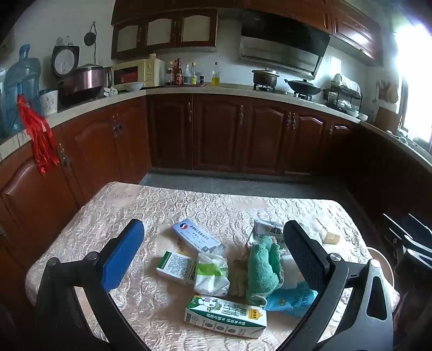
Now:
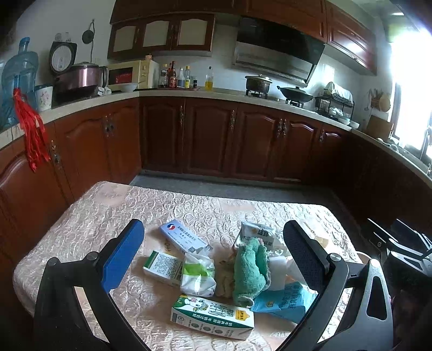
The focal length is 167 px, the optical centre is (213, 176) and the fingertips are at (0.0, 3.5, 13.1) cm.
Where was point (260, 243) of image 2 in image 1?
[273, 241]
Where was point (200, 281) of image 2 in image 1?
[214, 281]
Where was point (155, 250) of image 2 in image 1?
[168, 250]
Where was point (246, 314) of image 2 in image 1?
[259, 313]
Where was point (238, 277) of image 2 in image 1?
[251, 276]
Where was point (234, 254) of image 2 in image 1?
[247, 252]
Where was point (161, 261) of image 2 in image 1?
[174, 261]
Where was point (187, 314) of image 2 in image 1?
[201, 314]
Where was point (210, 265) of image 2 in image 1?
[224, 264]
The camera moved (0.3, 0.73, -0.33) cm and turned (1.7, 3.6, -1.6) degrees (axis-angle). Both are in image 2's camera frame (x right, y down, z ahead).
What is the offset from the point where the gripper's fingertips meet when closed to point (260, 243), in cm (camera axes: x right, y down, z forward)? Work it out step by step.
Match in image 1: (273, 241)
Lens distortion: too large to triangulate
Depth by eye ≈ 29.4 cm
Right of the camera ≈ 8.9 cm
Down from the camera ≈ 12.9 cm
From the fingertips = (right, down, depth) − fingertips = (8.9, 12.9, 29.4) − (0.0, 3.5, 13.1) = (8.9, 9.4, 16.3) cm
Would closing now pinch that exact spot? no
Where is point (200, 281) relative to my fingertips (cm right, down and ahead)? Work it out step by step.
Match in image 1: (214, 281)
Lens distortion: too large to triangulate
Depth by eye ≈ 23.0 cm
Right of the camera ≈ -2.1 cm
Down from the camera ≈ 16.8 cm
From the fingertips = (right, down, depth) − fingertips = (-2.1, 16.8, 23.0) − (0.0, 3.5, 13.1) = (-2.1, 13.3, 9.9) cm
Would closing now pinch that exact spot? no
